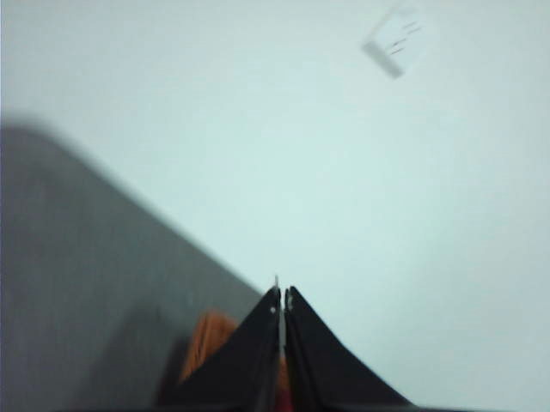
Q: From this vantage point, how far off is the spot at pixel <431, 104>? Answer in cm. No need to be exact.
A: 75
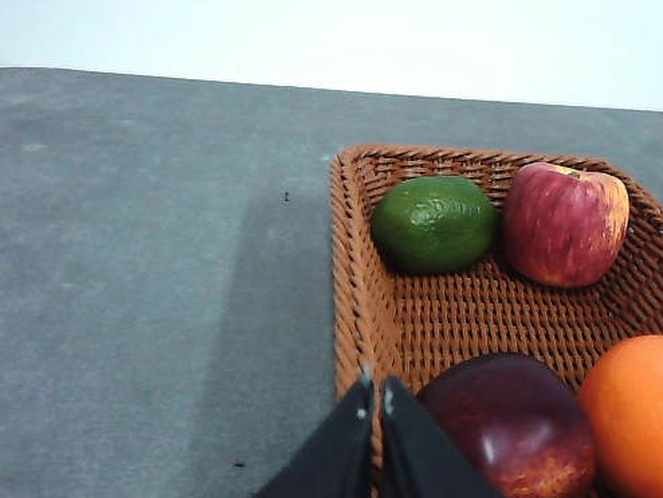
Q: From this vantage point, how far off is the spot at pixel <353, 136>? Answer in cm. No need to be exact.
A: 59
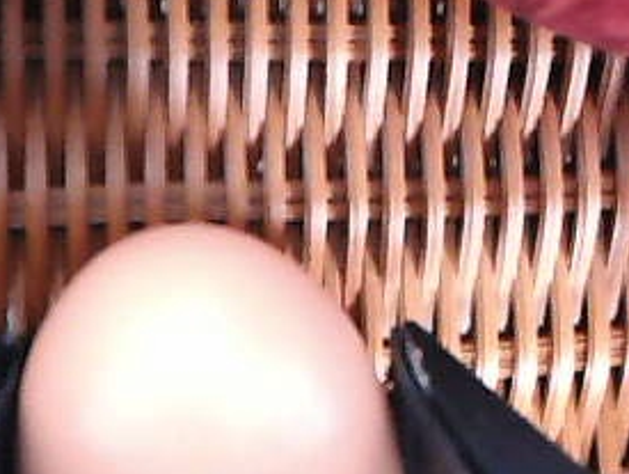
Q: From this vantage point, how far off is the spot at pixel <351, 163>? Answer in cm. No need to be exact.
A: 14
